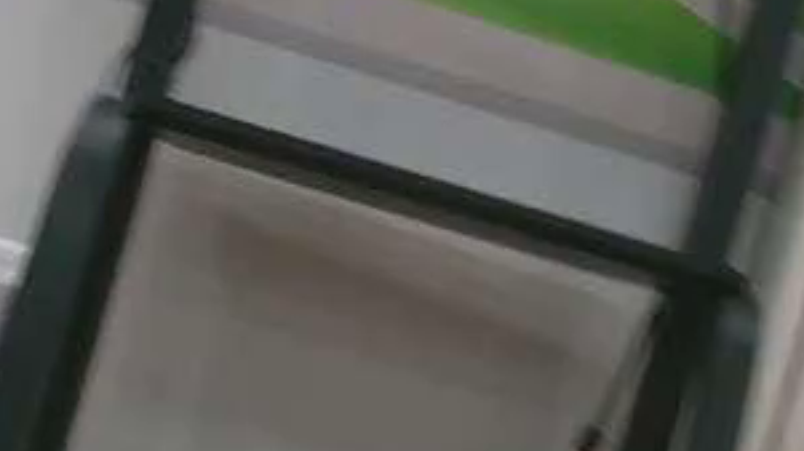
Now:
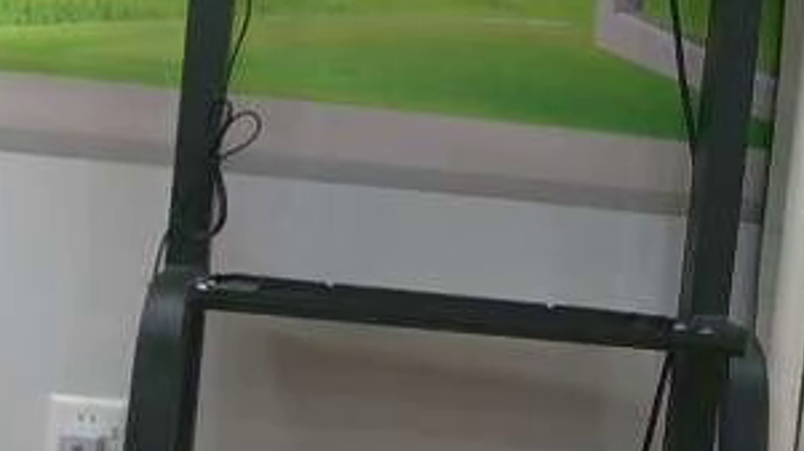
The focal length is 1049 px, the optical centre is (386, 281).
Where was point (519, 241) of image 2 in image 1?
[511, 165]
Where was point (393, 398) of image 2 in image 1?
[341, 310]
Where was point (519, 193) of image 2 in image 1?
[521, 113]
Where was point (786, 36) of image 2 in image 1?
out of view
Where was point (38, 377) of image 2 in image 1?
out of view
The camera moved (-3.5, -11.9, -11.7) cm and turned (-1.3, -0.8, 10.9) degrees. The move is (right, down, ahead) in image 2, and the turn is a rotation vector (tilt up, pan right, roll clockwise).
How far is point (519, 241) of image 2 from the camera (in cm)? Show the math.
In image 1: (511, 165)
Lens distortion: small
With the camera's turn undone = (511, 165) rotated by (1.3, 0.8, -10.9) degrees = (500, 118)
Disparity in y = 118 - 241 = -123 px
Pixels from centre = 118 - 281 = -163 px
Depth = (focal length * move down - pixels from centre * move ahead) / disparity = (1049 * (-11.9) - (-163) * (-11.7)) / (-123) = (-12483.1 - 1907.1) / (-123) = -14390.2 / (-123) = 117.0 cm
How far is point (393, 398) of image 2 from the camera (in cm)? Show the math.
In image 1: (341, 310)
Lens distortion: small
With the camera's turn undone = (341, 310) rotated by (1.3, 0.8, -10.9) degrees = (360, 293)
Disparity in y = 293 - 398 = -105 px
Pixels from centre = 293 - 281 = 12 px
Depth = (focal length * move down - pixels from centre * move ahead) / disparity = (1049 * (-11.9) - 12 * (-11.7)) / (-105) = (-12483.1 - (-140.4)) / (-105) = -12342.7 / (-105) = 117.5 cm
